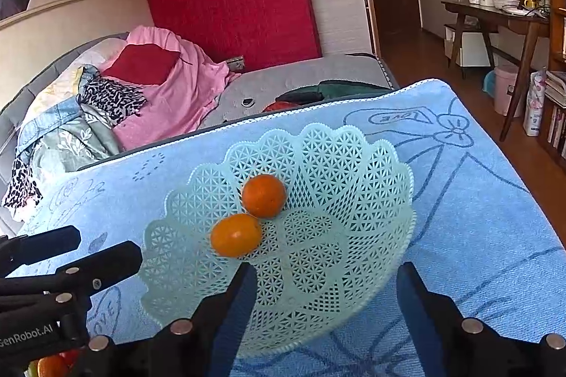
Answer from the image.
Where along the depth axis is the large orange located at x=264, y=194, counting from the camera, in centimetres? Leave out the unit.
26.1

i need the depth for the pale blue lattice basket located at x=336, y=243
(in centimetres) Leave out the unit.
23.8

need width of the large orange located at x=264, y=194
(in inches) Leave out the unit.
1.6

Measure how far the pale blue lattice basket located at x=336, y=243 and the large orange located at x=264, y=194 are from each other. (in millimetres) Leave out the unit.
78

